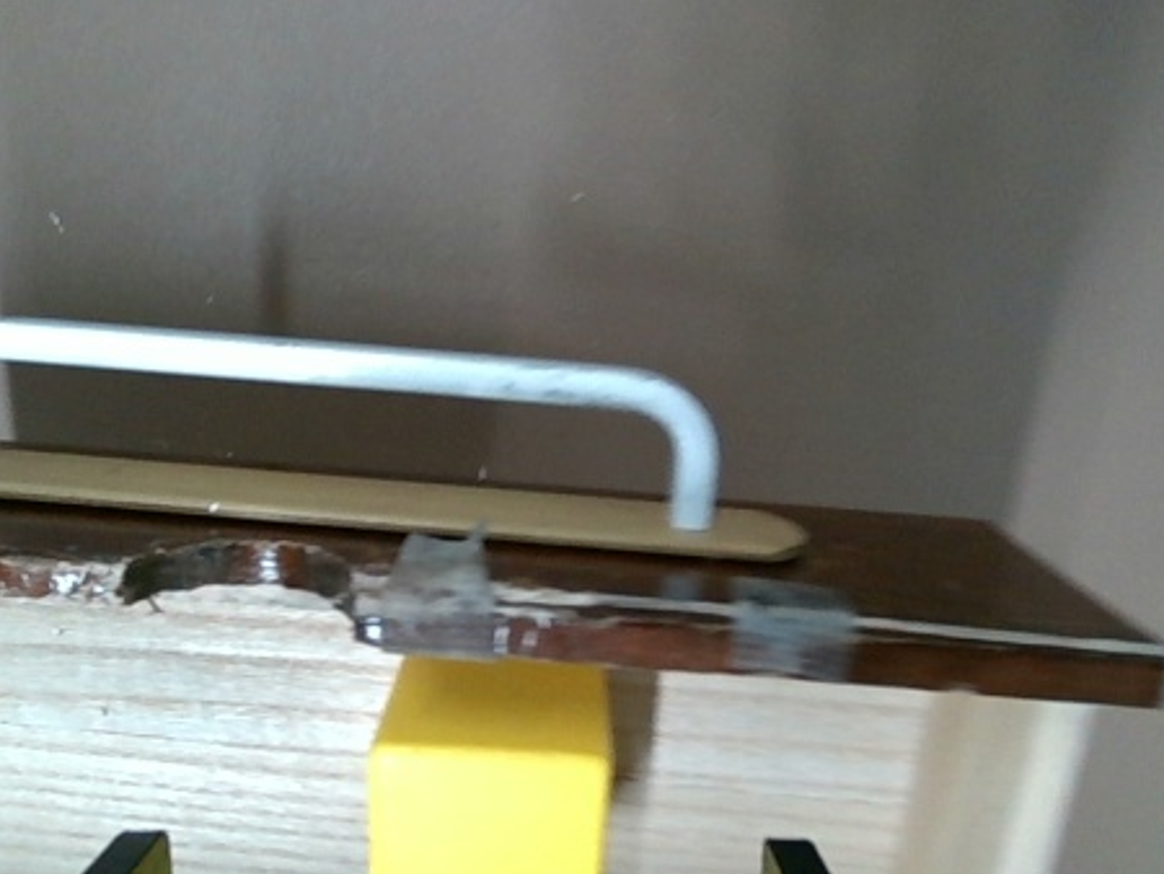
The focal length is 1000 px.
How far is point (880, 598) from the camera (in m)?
0.18
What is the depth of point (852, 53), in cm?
31.3
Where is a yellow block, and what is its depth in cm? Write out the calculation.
Position in the image: (492, 751)
Edge pixels: (371, 799), (606, 810)
Span in pixels = √((606 - 371)² + (810 - 799)²) = 235 px
True span ≈ 5.0 cm
Depth = focal length · true span / span in pixels = 1000 · 5.0 / 235 = 21.3 cm
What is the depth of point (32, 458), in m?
0.22
